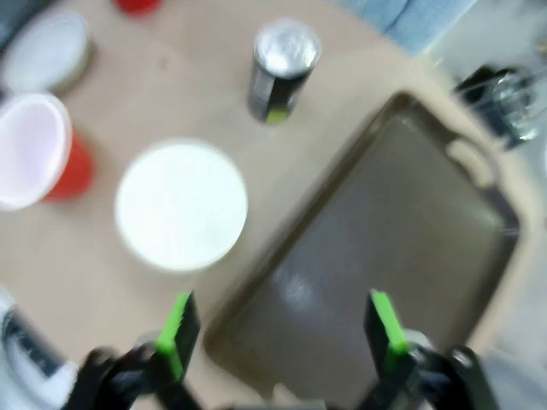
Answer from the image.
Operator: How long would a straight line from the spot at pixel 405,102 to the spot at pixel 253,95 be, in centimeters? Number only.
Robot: 18.9
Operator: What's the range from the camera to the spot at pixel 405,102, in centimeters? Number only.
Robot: 34.1
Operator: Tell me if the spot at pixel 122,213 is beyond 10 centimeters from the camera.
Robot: yes
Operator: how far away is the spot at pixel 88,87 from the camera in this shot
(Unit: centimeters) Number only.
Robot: 30.4
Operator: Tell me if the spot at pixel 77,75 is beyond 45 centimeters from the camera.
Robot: no
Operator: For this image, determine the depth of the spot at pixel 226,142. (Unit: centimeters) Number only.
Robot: 32.2
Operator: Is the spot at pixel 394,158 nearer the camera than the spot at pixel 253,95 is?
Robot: no
